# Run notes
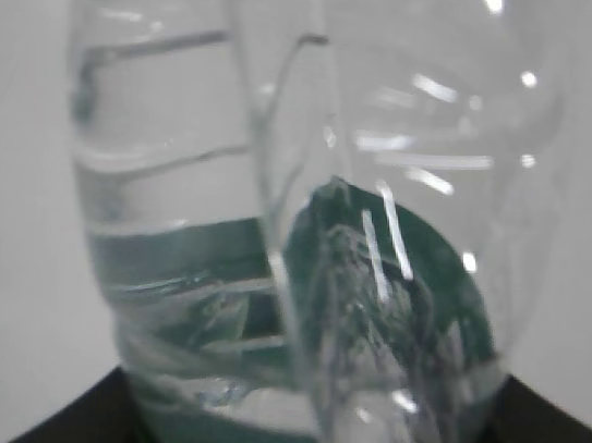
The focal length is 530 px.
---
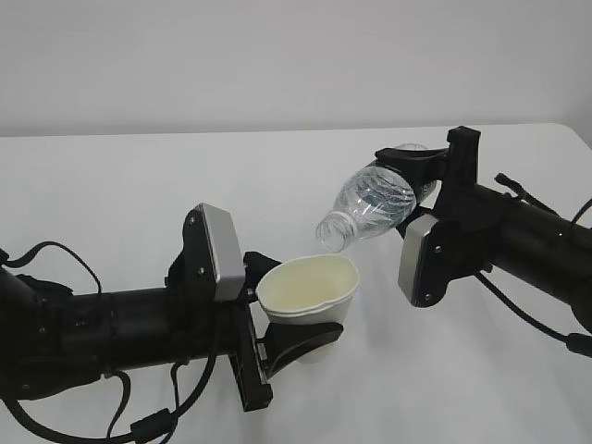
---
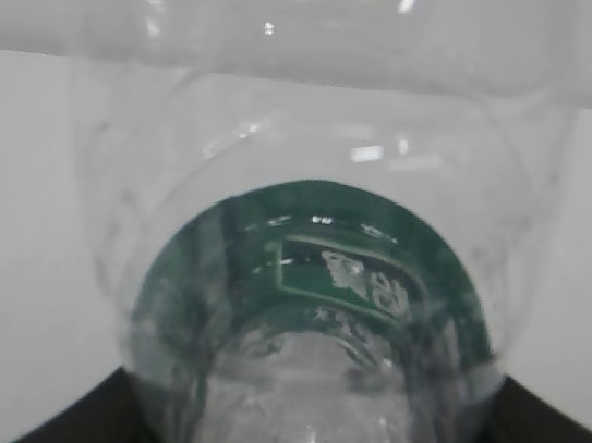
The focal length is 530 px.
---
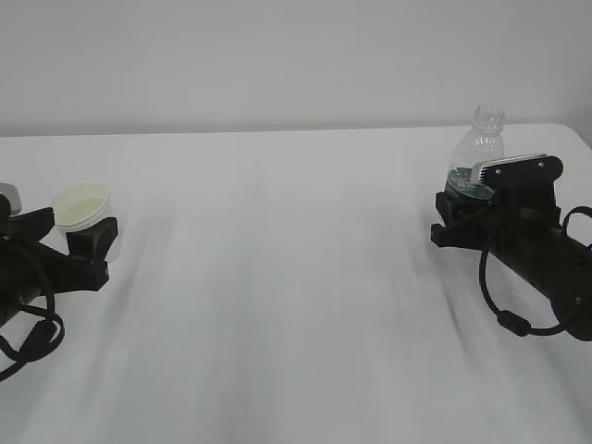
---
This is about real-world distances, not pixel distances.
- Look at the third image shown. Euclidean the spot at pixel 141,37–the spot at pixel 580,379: 0.326 meters
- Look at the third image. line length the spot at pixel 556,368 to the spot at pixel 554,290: 0.041 meters
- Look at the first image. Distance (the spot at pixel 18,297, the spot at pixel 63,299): 0.037 meters
